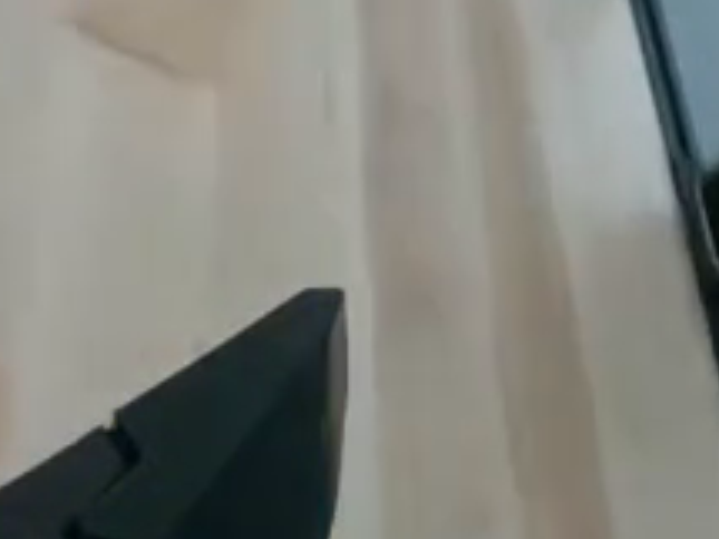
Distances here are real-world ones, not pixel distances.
Based on this photo, what's the distance between the spot at pixel <202, 219> and the spot at pixel <185, 359>? Answer in a sentence. As the crow flies, the spot at pixel <202, 219> to the spot at pixel <185, 359> is 3.9 cm.
distance camera the spot at pixel <185, 359>
Answer in a sentence. Looking through the camera, the spot at pixel <185, 359> is about 26.0 cm away.
Find the distance between the spot at pixel <540, 420> and the spot at pixel <392, 507>. Reply in plain English. Straight-line distance, the spot at pixel <540, 420> to the spot at pixel <392, 507>: 6.0 cm.
Is the spot at pixel <21, 266> or the spot at pixel <540, 420> the nearer one? Answer in a sentence. Looking at the spot at pixel <21, 266> and the spot at pixel <540, 420>, what sits nearer the lens is the spot at pixel <21, 266>.
Checking: how far is the spot at pixel <232, 306> from my camera right now? Answer in a sentence. From the viewpoint of this photo, the spot at pixel <232, 306> is 27.3 cm away.
distance from camera to the spot at pixel <600, 92>? Answer in a sentence. The camera is separated from the spot at pixel <600, 92> by 40.5 cm.
Now find how far the spot at pixel <21, 266> is from the spot at pixel <232, 306>. Answer in a sentence. distance from the spot at pixel <232, 306> to the spot at pixel <21, 266> is roughly 5.1 cm
What depth would a depth sensor at the camera report for the spot at pixel <392, 507>? Answer in a sentence. Judging by eye, the spot at pixel <392, 507> is 27.3 cm from the camera.
